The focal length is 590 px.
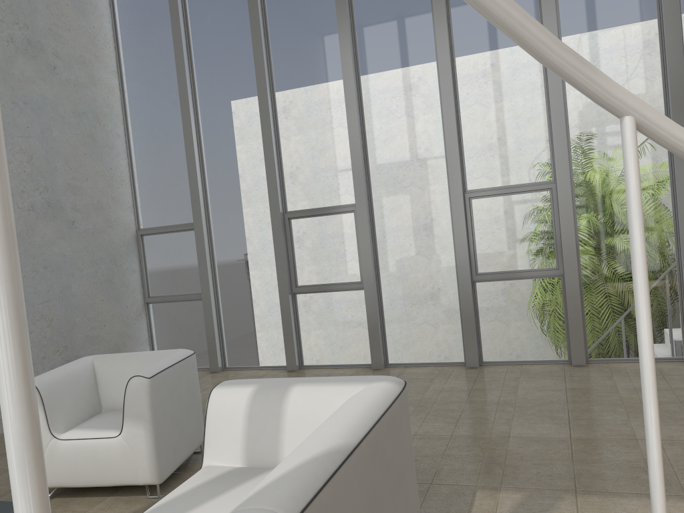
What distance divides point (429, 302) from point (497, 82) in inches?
82.7

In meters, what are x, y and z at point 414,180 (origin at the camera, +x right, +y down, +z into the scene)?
(0.69, -0.72, 5.61)

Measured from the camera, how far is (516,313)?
540 centimetres

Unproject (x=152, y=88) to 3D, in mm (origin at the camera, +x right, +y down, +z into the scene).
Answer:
(-2077, -1843, 6498)

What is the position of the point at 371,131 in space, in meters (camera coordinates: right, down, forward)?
(0.29, -1.20, 5.72)

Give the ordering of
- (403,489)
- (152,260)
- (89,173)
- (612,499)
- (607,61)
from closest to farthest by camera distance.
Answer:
1. (403,489)
2. (612,499)
3. (607,61)
4. (89,173)
5. (152,260)

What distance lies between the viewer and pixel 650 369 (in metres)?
0.68

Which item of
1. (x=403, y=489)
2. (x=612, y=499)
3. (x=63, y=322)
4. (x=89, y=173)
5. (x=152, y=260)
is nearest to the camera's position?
(x=403, y=489)

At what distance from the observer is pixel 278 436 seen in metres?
2.61

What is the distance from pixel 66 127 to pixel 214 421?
4.24 m

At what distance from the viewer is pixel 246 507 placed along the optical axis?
149cm

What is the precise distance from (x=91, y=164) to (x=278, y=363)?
9.24ft

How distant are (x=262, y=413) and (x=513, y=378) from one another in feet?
9.65

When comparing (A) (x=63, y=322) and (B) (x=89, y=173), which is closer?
(A) (x=63, y=322)

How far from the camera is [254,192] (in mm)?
6178

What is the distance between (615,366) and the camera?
5.01 meters

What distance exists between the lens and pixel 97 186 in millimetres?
6137

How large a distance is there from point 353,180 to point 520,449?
306 centimetres

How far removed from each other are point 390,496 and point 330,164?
13.5 feet

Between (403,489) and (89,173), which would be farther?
(89,173)

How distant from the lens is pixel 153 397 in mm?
3273

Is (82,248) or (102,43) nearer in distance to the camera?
(82,248)

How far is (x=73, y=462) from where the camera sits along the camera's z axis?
10.9 ft
